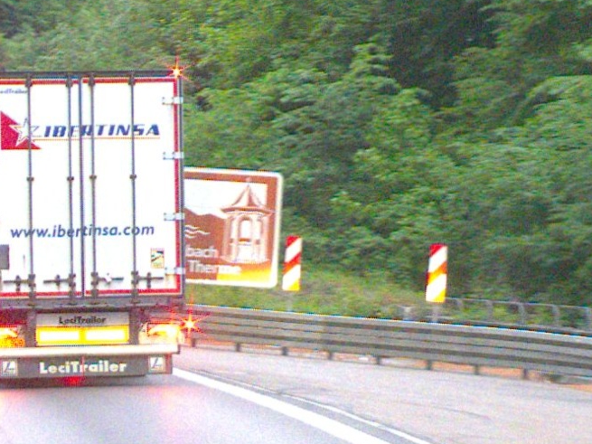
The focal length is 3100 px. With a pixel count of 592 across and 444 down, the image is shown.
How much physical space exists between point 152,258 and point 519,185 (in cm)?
3076

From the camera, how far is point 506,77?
73.0 m

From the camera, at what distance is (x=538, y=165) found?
6416 centimetres

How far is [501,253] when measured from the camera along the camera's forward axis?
67.1 m

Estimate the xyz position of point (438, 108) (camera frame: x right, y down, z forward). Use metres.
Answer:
(3.46, -2.72, 75.30)

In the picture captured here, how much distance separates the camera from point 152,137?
123 ft

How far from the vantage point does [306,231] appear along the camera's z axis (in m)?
65.2

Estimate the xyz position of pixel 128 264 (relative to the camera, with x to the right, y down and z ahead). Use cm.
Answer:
(-203, 51, 3749)

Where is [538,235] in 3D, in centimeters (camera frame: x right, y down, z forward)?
(480, 26, 6145)

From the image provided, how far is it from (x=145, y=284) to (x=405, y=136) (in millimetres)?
38027

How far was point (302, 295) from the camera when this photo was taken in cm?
6772

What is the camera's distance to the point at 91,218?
37.4 metres

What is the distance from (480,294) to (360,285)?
7306mm

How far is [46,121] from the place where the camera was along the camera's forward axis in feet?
122

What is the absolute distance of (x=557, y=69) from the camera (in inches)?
2788
